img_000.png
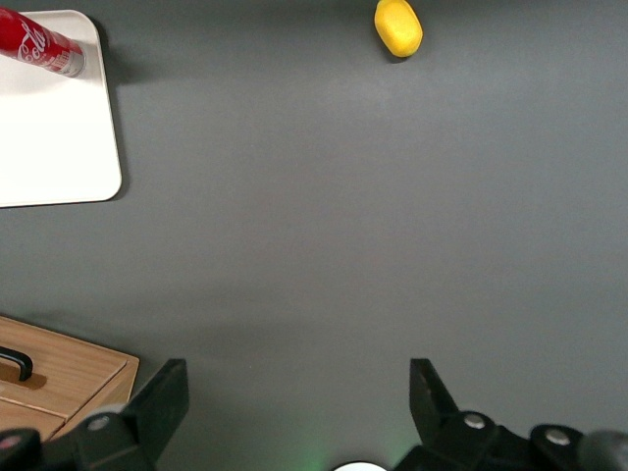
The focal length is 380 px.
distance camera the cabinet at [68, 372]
21.5 inches

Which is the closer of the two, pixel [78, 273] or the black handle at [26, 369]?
the black handle at [26, 369]

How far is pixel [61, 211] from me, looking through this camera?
23.4 inches

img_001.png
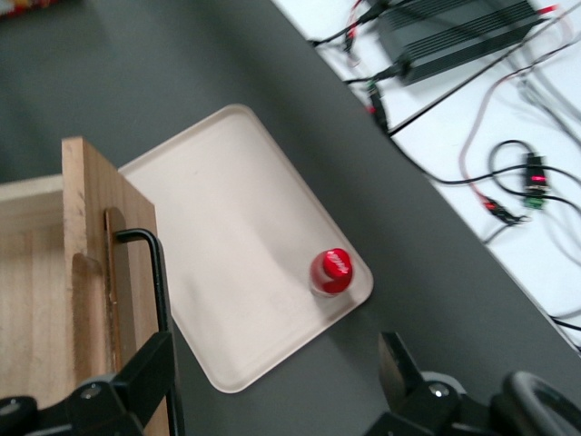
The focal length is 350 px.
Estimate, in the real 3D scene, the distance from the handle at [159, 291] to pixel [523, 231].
21.3 inches

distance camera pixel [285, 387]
18.9 inches

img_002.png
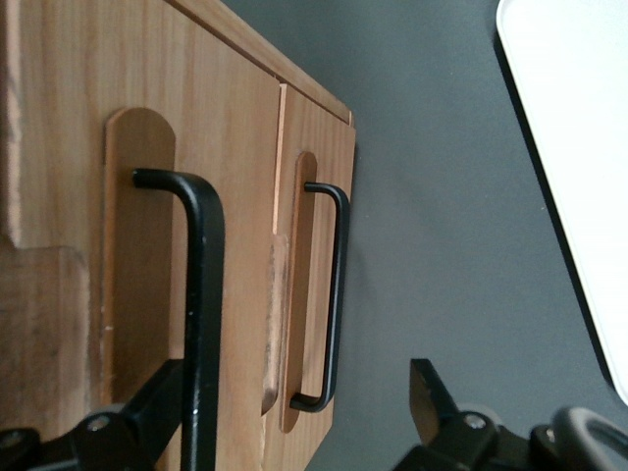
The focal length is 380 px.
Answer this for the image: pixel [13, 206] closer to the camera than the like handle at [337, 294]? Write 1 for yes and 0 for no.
1

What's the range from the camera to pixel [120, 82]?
5.0 inches

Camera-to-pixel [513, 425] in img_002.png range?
13.9 inches

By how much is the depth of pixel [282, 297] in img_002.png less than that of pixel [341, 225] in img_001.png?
10.9 inches

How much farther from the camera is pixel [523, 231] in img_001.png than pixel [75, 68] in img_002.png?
16.8 inches

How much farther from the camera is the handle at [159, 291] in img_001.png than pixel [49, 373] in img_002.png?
4.8 inches

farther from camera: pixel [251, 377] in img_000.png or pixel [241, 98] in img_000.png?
pixel [251, 377] in img_000.png

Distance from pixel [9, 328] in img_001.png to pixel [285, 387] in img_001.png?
12.8 inches

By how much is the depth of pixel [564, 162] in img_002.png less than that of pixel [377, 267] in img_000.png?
11.9 inches

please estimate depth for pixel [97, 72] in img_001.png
24.4 inches

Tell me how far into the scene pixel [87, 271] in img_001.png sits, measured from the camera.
8.7 inches

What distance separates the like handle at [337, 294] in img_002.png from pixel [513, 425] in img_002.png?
9.2 inches

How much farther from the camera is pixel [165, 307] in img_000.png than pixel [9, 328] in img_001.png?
12.7 inches

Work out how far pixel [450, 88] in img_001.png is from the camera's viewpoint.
24.0 inches

